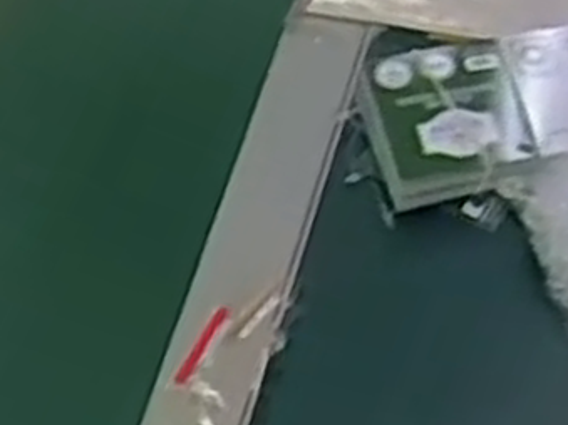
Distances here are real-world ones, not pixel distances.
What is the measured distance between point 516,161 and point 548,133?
22 mm

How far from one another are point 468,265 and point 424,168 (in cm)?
4.6

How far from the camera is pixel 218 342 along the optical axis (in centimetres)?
55.7

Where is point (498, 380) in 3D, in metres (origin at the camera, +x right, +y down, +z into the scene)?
(0.087, 0.068, 0.523)

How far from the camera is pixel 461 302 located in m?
0.545

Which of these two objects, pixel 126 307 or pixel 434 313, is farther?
pixel 126 307

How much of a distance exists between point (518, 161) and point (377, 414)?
12.5 cm

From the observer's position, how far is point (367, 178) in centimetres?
58.6

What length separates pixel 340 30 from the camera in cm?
63.4

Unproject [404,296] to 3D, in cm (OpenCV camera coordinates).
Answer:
(5.1, 3.6, 55.1)

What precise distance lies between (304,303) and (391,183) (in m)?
0.065

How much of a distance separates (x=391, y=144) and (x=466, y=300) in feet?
0.249

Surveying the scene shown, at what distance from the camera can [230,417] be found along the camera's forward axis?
53.4cm

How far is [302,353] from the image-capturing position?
54.2 cm

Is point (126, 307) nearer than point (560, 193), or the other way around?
point (560, 193)

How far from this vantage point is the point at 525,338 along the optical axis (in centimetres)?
53.1

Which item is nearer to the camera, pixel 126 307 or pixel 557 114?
pixel 557 114

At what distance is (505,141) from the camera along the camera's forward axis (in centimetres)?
56.0

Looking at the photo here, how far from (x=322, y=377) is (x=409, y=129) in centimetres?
11.7

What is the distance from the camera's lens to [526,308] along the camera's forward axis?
0.540 metres

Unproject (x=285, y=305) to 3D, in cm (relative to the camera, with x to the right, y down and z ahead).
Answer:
(0.1, 4.0, 55.5)
